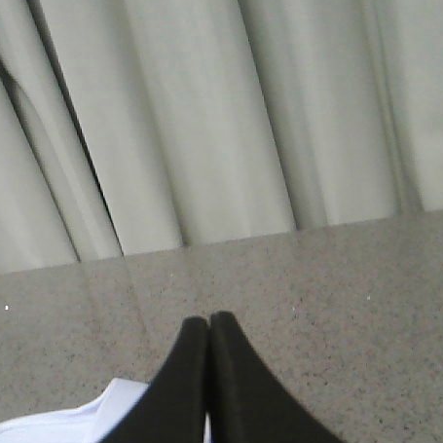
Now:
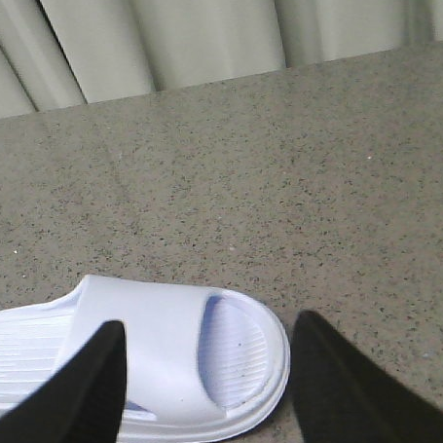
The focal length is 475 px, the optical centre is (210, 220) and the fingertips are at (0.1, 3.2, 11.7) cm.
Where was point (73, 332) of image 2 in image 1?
[93, 432]
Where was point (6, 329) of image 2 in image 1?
[35, 433]
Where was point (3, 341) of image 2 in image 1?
out of view
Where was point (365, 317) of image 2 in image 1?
[366, 428]
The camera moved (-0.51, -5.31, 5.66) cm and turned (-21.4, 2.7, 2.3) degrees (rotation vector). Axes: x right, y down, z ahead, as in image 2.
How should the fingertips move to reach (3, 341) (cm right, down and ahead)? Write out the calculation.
Match in image 1: out of view, so can't triangulate
Depth ≈ 32.0 cm
Right of the camera ≈ -13.8 cm
Down from the camera ≈ 8.0 cm
Offset = (right, down, depth) − fingertips = (-13.8, 8.0, 32.0) − (0.1, 3.2, 11.7) = (-13.9, 4.8, 20.3) cm
If I closed now, would that point be between the fingertips? no
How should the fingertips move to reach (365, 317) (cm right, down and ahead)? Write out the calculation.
Match in image 1: (366, 428)
Lens distortion: small
With the camera's turn undone = (366, 428) rotated by (21.4, -2.7, -2.3) degrees = (334, 232)
Disparity in y = 232 − 317 = -85 px
Pixels from centre = 232 − 220 = 12 px
Depth = (focal length × move down − pixels from centre × move ahead) ÷ disparity = (475 × (-5.31) − 12 × 5.66) ÷ (-85) = (-2522.25 − 67.92) ÷ (-85) = -2590.17 ÷ (-85) = 30.5 cm
Right of the camera = (x − centre x) × depth ÷ focal length = (365 − 210) × 30.5 ÷ 475 = 10.0 cm
Down from the camera = (y − centre y) × depth ÷ focal length = (317 − 220) × 30.5 ÷ 475 = 6.2 cm
Offset = (right, down, depth) − fingertips = (10.0, 6.2, 30.5) − (0.1, 3.2, 11.7) = (9.9, 3.0, 18.8) cm
If I closed now, would that point be between the fingertips? no
